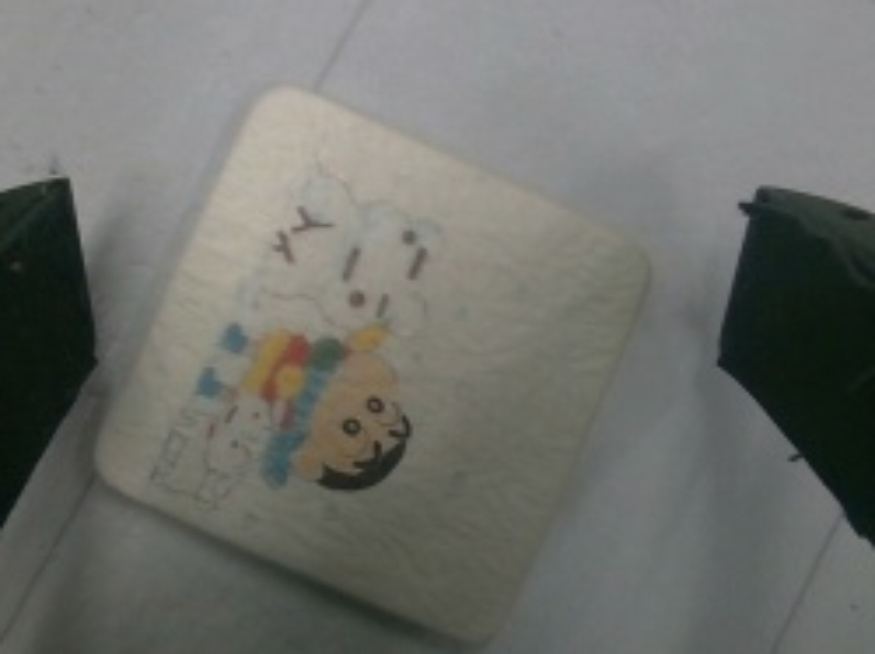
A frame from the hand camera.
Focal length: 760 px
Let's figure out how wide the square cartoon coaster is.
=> 57 mm
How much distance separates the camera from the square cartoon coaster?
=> 97 mm
